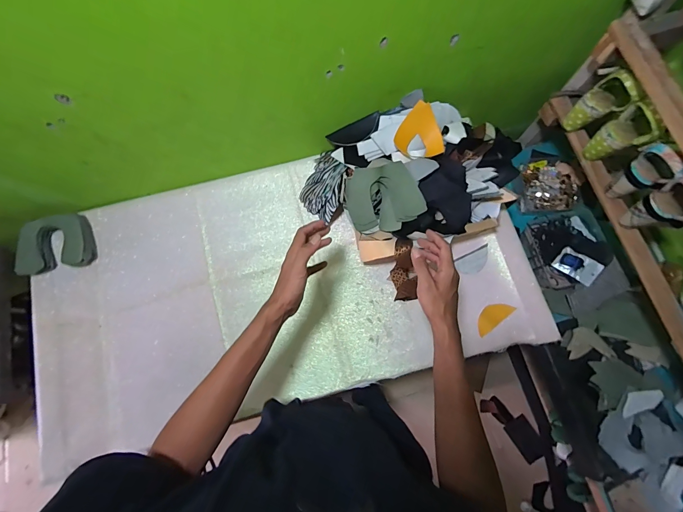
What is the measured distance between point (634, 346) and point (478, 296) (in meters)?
0.455

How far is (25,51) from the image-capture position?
47.7cm

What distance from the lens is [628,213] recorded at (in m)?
0.687

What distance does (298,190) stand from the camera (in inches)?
34.08

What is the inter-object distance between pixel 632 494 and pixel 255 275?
1.054 m

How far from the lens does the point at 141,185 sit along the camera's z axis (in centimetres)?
80.3

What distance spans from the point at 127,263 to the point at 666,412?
1.408 metres

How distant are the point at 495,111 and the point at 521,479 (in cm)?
141.9

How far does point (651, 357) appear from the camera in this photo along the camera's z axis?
2.716 feet

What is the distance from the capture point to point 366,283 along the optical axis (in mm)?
804

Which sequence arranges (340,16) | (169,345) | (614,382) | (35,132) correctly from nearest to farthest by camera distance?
(340,16) → (35,132) → (169,345) → (614,382)

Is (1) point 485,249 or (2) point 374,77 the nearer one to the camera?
(2) point 374,77

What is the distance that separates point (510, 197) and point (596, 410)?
0.604 m

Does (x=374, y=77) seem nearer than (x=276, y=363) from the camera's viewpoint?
Yes

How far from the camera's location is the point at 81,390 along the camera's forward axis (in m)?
0.728

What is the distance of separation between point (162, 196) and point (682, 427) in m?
1.434

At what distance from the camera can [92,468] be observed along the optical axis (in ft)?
1.067

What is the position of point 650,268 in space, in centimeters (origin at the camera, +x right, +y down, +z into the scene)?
(65.4, 2.6, 68.7)

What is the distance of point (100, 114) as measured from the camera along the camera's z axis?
24.00 inches

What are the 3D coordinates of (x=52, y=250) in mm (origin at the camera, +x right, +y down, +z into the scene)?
(-702, -14, 789)

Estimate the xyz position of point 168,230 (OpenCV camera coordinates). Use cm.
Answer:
(-44.5, -6.5, 83.5)

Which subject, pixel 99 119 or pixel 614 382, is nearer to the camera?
pixel 99 119

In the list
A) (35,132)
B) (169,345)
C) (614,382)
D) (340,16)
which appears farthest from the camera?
(614,382)
